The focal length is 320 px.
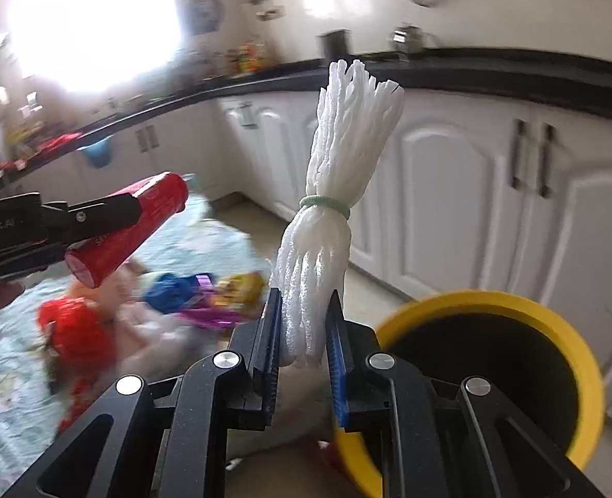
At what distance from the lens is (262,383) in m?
0.08

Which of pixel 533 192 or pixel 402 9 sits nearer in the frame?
pixel 533 192

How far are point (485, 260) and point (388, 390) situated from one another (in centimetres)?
66.6

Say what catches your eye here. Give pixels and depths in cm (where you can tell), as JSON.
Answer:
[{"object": "yellow-rimmed bin", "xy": [491, 378]}, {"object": "red plastic bag", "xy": [73, 332], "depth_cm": 24.8}, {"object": "blue wrapper", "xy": [171, 290], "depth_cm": 30.8}]

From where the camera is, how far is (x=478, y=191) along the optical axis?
0.56 m

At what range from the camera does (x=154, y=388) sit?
72 mm

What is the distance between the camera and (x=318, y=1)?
1.30m

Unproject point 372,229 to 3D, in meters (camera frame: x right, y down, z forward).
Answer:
(0.199, -0.056, 0.941)

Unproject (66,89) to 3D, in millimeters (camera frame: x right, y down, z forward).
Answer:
(-1625, -1028, 1474)

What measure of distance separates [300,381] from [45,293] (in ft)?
1.46

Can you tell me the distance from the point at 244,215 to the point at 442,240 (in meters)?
1.27

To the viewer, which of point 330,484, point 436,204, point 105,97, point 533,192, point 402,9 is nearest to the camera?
point 330,484

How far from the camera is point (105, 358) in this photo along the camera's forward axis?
0.26 metres

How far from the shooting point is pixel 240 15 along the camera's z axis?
1862mm

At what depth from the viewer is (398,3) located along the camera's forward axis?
970 mm

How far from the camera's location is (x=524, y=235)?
50.5 cm

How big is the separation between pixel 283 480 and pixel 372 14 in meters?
1.56

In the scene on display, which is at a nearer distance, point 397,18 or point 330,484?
point 330,484
